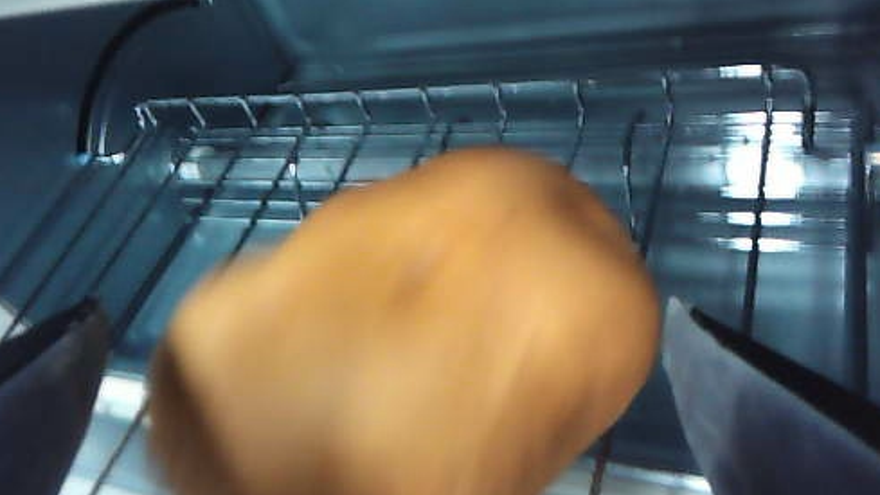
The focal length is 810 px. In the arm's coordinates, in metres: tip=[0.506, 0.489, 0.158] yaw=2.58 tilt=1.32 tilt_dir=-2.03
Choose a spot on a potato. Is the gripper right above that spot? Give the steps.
Potato: at (407, 344)
Spot straight below the gripper: (400, 319)
Offset right in the picture ≈ 0.006 m
Offset up in the picture ≈ -0.019 m
Picture right, in the arm's axes = (cos(yaw), sin(yaw)) = (cos(2.58), sin(2.58)) = (-0.846, 0.533)
Picture up, in the arm's axes = (-sin(yaw), cos(yaw)) = (-0.533, -0.846)
Move = offset right · picture right + offset up · picture up = 0.006 · (-0.846, 0.533) + (-0.019) · (-0.533, -0.846) = (0.005, 0.019) m
Target = tip + move = (0.506, 0.489) + (0.005, 0.019) = (0.511, 0.508) m
Length of the move = √(0.005² + 0.019²) = 0.01965 m
Lined up (within 0.02 m)? 0.01965 < 0.02, so yes
